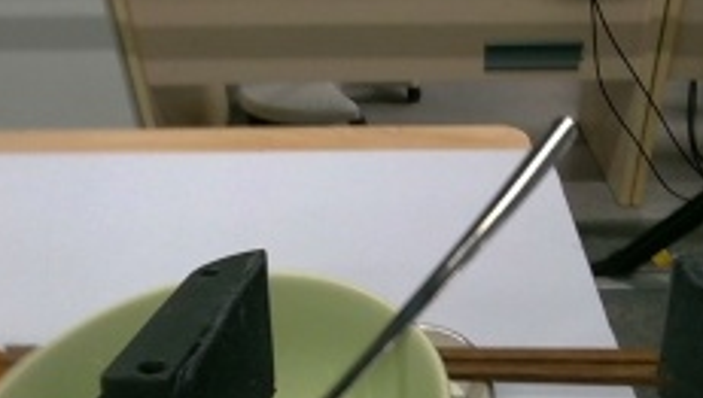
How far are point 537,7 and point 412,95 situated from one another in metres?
0.891

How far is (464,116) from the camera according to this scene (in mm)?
2098

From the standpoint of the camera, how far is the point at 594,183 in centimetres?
166.7

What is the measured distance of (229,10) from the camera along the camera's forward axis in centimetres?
145.0

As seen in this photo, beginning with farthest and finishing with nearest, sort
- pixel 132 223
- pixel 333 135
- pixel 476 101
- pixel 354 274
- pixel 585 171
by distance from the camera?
pixel 476 101, pixel 585 171, pixel 333 135, pixel 132 223, pixel 354 274

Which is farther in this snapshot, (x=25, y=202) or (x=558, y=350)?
(x=25, y=202)

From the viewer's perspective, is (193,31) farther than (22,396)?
Yes

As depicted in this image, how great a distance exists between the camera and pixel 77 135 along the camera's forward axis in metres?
0.569

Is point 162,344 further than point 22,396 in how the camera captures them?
No

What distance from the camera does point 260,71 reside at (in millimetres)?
1512

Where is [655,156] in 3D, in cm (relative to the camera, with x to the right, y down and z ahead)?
(76.0, -10.7, 159.9)

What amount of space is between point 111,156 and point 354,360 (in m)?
0.333

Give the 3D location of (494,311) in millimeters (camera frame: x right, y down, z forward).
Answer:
(66, 52, 298)

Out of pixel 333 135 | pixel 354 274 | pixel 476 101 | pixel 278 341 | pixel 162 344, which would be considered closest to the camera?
pixel 162 344

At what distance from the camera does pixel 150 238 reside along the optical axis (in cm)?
37.7

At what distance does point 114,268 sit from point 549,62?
1.235 m

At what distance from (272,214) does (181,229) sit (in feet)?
0.169

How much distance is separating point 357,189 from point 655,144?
1427 mm

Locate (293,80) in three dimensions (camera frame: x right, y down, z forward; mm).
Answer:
(-124, -261, 1514)

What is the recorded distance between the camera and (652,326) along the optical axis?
1160 millimetres

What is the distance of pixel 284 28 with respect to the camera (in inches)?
57.39

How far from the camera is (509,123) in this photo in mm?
2024

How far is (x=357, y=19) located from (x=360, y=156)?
1029mm
